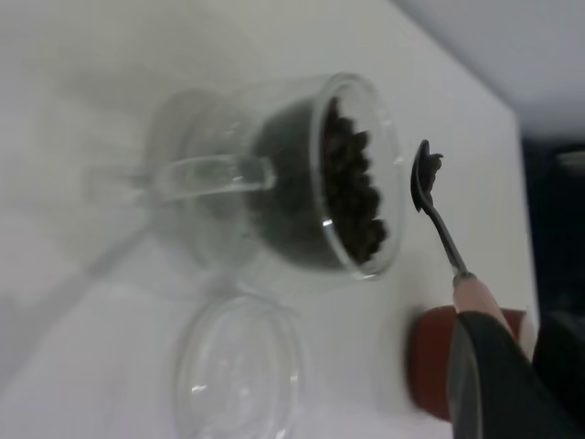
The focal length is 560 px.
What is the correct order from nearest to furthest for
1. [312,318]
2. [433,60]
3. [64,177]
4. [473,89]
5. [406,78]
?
[64,177]
[312,318]
[406,78]
[433,60]
[473,89]

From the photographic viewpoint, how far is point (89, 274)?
0.719 feet

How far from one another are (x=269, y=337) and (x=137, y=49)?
0.162m

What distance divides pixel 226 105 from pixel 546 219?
35.89 inches

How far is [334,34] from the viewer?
42.9cm

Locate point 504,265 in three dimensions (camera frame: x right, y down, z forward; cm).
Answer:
(28.5, 5.5, 78.2)

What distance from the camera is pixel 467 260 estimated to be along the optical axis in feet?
2.109

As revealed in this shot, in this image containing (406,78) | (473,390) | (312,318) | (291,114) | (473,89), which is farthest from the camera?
(473,89)

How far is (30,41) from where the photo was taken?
211mm

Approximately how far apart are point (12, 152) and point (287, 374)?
189mm

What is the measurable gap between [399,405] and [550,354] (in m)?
0.356

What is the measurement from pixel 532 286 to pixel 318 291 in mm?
675

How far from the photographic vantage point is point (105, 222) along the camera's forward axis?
0.749ft

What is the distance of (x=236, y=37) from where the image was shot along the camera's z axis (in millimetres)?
321

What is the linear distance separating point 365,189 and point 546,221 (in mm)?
917

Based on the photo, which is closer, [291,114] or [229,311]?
[291,114]

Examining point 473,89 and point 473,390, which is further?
point 473,89

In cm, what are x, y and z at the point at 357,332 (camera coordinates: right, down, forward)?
(4.2, 7.6, 39.8)

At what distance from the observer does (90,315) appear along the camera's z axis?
8.57 inches

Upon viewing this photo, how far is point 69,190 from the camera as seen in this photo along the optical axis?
8.50 inches

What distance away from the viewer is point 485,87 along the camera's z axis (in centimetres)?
82.8

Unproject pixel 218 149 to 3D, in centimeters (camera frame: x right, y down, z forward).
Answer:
(-4.2, -4.0, 29.3)

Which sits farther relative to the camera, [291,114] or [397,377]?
[397,377]
